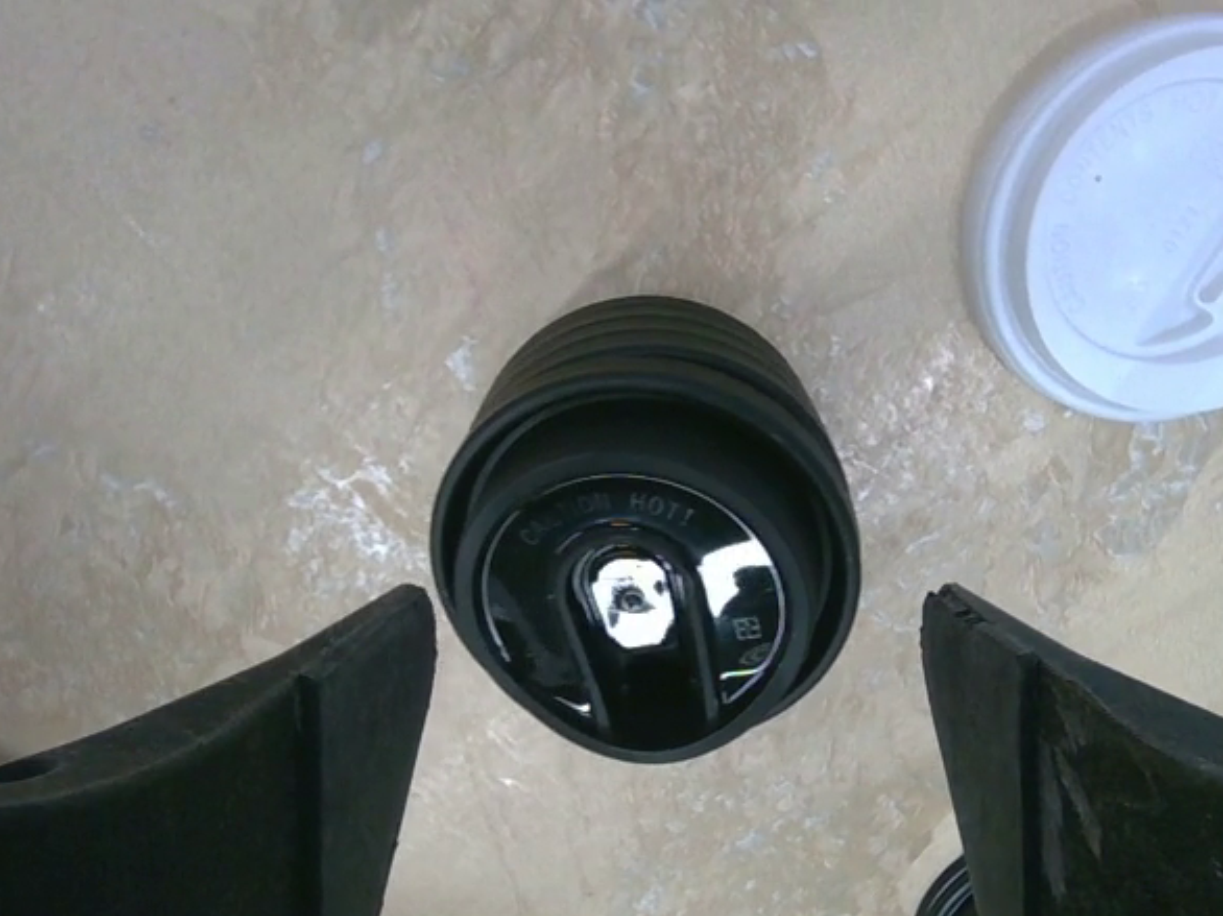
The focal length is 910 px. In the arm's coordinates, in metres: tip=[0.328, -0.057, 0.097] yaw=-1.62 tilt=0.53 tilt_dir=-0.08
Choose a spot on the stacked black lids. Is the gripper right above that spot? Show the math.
Stacked black lids: pixel (641, 562)
Where the gripper would land: (676, 567)
Error right in the image ~ -0.006 m
Error up in the image ~ 0.001 m
Image right, in the arm's axes = (cos(yaw), sin(yaw)) = (cos(-1.62), sin(-1.62)) = (-0.049, -0.999)
Image up, in the arm's axes = (-sin(yaw), cos(yaw)) = (0.999, -0.049)
Move = error right * image right + error up * image up = -0.006 * (-0.049, -0.999) + 0.001 * (0.999, -0.049) = (0.001, 0.006) m
Goal = tip + move = (0.328, -0.057) + (0.001, 0.006) = (0.329, -0.051) m
Distance to move = sqrt(0.001**2 + 0.006**2) = 0.006 m
Lined up (within 0.02 m)? 0.006 < 0.02, so yes
